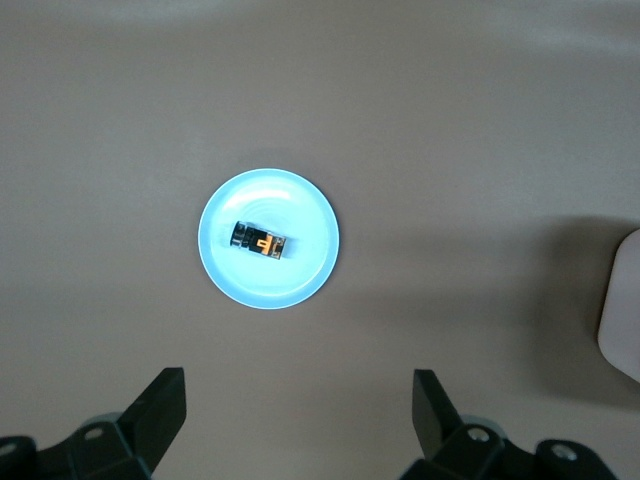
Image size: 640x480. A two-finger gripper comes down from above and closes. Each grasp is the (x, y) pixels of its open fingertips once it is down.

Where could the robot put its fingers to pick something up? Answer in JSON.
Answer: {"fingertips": [[255, 257], [267, 222]]}

